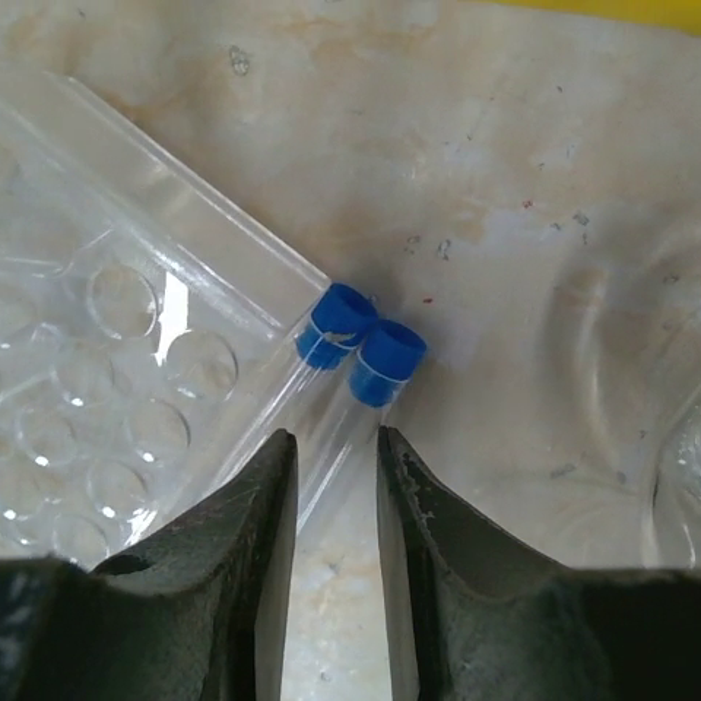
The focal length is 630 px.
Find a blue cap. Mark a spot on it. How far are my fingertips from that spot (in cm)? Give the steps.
Where the fingertips would meet: at (338, 442), depth ≈ 14.9 cm
Blue cap: at (343, 313), depth ≈ 13.5 cm
Forward = object depth - fingertip depth = 13.5 - 14.9 = -1.4 cm
Right of the fingertips ≈ 0.2 cm
Down from the fingertips ≈ -2.9 cm
Distance = √(forward² + right² + down²) = √((-1.4)² + 0.2² + (-2.9)²) = 3.2 cm
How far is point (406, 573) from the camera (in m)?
0.09
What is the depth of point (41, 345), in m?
0.16
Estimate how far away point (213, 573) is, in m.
0.07
